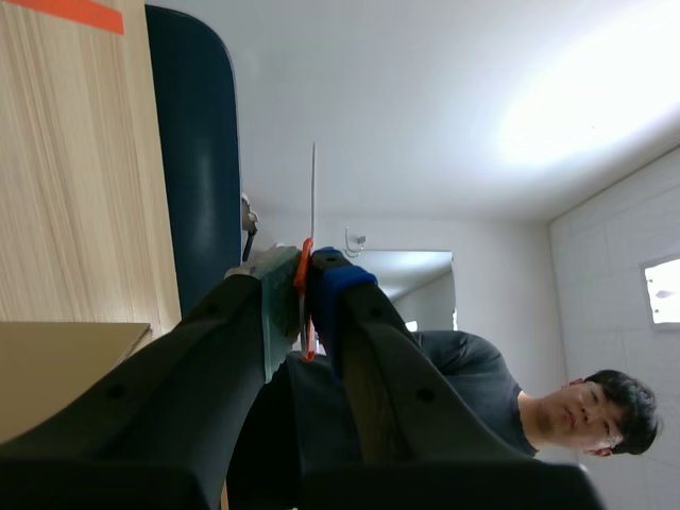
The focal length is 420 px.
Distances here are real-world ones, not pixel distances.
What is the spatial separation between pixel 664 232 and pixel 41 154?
7.488ft

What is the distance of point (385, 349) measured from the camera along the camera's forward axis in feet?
0.247

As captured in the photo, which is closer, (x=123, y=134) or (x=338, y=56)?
(x=123, y=134)

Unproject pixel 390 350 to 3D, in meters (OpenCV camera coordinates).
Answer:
(0.008, 0.018, 0.075)

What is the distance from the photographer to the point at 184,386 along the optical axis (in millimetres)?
67

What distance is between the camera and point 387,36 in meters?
1.263

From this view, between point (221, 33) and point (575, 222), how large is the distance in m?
2.208

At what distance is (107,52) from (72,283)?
21.0cm

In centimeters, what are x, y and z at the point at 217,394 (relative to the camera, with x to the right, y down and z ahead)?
(-2.5, 2.7, 7.9)

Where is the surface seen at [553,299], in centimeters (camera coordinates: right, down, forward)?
(132.8, 30.1, 266.0)

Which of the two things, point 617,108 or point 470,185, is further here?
point 470,185

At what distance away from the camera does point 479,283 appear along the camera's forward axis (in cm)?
269.9

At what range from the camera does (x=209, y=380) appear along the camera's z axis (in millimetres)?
76

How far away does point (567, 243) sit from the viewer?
256.1 cm

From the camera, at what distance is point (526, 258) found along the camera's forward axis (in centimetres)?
272.2

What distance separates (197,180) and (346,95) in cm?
110.4

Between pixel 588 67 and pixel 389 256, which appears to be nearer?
pixel 588 67

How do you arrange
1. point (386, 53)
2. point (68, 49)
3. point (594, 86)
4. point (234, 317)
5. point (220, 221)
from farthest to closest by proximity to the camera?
point (594, 86)
point (386, 53)
point (220, 221)
point (68, 49)
point (234, 317)

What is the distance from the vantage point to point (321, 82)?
1.481m

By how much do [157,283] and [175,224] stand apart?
0.336ft

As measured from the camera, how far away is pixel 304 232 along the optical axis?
279.2 cm

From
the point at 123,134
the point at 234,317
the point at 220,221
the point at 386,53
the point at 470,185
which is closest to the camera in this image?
the point at 234,317

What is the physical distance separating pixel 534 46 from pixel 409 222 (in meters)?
1.573
